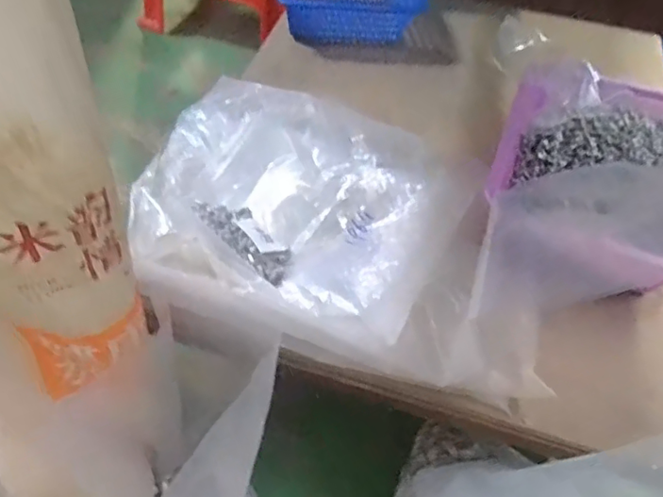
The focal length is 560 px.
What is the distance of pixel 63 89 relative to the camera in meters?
0.26

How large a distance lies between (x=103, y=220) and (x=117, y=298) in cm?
8.4

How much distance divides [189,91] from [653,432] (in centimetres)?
87.9

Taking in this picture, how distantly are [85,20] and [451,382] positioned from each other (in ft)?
3.60

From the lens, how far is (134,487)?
21.89 inches

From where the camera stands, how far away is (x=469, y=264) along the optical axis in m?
0.54

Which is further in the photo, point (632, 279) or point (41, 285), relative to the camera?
point (632, 279)

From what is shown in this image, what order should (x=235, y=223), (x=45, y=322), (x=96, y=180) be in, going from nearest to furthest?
1. (x=96, y=180)
2. (x=45, y=322)
3. (x=235, y=223)

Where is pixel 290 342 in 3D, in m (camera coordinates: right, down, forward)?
(-0.037, 0.084, 0.496)

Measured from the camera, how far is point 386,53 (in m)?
0.88

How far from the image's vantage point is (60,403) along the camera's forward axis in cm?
47.7

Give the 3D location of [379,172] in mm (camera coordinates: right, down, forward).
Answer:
(54, -87, 644)

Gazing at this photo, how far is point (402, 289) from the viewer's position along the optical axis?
20.85 inches

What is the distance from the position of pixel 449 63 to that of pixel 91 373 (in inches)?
26.72

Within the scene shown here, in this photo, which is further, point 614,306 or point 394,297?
point 614,306

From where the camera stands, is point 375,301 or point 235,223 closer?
point 375,301

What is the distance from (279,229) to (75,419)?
0.894 feet

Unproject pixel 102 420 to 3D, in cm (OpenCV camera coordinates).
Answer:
(-21.4, 16.0, 50.9)

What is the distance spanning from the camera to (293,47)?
84.3 cm

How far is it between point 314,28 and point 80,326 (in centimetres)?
60.7

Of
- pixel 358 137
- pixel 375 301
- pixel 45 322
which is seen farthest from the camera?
pixel 358 137

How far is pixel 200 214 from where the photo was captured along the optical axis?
0.59m

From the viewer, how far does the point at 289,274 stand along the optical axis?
570 millimetres
